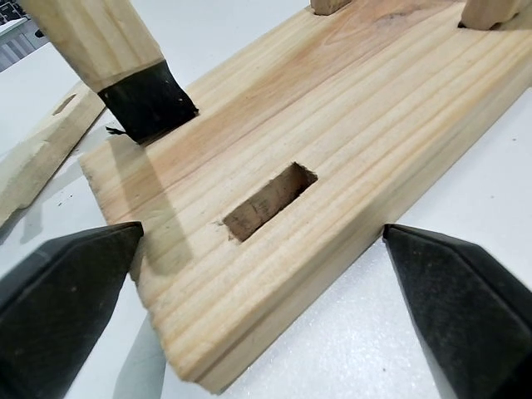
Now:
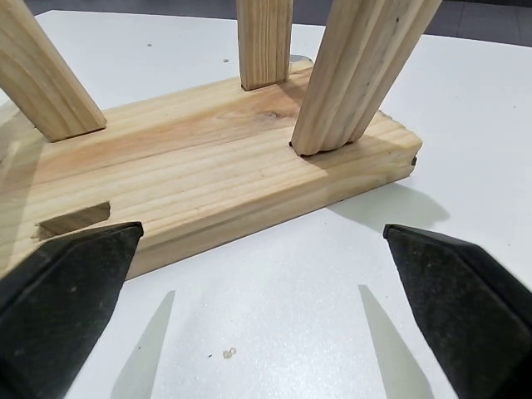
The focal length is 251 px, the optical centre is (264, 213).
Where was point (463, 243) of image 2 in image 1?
on the gripper
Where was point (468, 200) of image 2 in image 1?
out of view
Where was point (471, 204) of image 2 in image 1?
out of view
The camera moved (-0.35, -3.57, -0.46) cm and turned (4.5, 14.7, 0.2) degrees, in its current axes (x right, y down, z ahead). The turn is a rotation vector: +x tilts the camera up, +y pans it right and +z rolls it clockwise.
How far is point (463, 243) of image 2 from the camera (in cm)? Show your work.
Match in image 1: it moves with the camera, so can't triangulate
Estimated depth ≈ 6.8 cm
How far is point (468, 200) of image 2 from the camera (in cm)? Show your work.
Match in image 1: out of view, so can't triangulate
Estimated depth ≈ 14.9 cm
